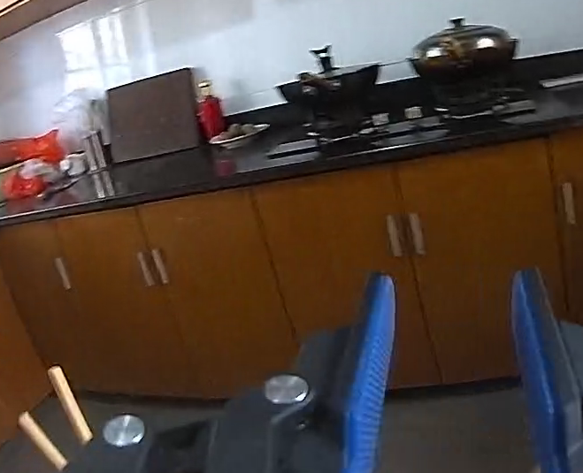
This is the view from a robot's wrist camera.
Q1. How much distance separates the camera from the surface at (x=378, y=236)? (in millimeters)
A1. 1318 mm.

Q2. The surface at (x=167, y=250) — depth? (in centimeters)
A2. 152.5 cm.

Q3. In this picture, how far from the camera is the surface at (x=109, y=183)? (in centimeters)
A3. 175.5 cm.

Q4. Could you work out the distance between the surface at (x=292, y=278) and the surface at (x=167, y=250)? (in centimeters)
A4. 37.2 cm.

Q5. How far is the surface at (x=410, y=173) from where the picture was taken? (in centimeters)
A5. 123.8 cm.

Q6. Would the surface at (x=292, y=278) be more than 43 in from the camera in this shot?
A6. Yes.

